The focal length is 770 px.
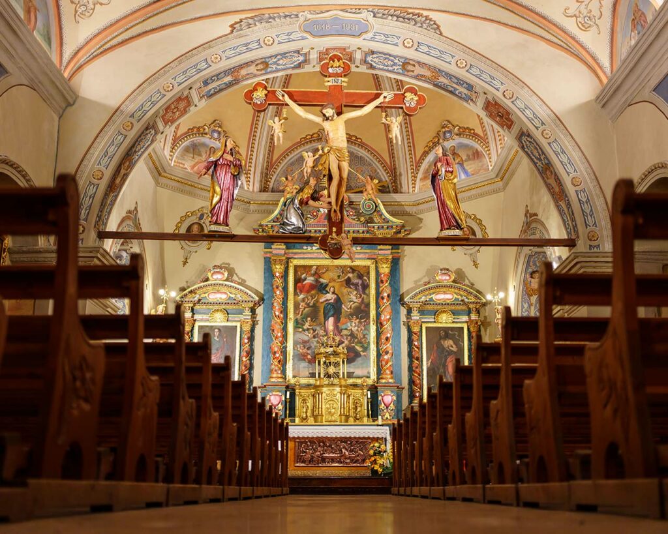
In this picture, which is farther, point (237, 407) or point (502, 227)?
point (502, 227)

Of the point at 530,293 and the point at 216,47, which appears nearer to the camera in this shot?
the point at 216,47

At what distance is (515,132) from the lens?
38.7 ft

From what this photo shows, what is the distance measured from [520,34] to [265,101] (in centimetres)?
388

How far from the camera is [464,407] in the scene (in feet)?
20.2

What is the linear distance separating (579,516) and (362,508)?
166 cm

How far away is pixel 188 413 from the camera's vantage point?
172 inches

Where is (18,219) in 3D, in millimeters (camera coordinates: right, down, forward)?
(-1065, -161, 2615)

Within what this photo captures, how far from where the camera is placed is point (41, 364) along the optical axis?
2.81 metres

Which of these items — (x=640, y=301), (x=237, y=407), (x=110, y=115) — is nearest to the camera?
(x=640, y=301)

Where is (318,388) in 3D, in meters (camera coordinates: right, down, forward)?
(-0.32, 2.48, 15.73)

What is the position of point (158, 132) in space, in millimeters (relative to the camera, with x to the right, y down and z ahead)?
(-2665, -2037, 11742)

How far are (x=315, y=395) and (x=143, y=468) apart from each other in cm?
1215

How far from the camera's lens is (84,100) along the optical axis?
11039 millimetres

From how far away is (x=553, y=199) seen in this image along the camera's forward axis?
11391mm

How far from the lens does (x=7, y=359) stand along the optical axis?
9.14 ft

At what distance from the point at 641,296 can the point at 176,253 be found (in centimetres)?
1457

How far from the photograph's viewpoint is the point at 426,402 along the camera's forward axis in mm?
7250

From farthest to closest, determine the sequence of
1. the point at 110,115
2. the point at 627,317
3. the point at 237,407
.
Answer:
the point at 110,115, the point at 237,407, the point at 627,317

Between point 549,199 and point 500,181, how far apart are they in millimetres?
3130

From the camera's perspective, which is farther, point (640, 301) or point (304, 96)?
point (304, 96)

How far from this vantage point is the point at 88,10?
35.5 feet

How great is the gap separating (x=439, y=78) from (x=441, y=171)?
1.50 metres
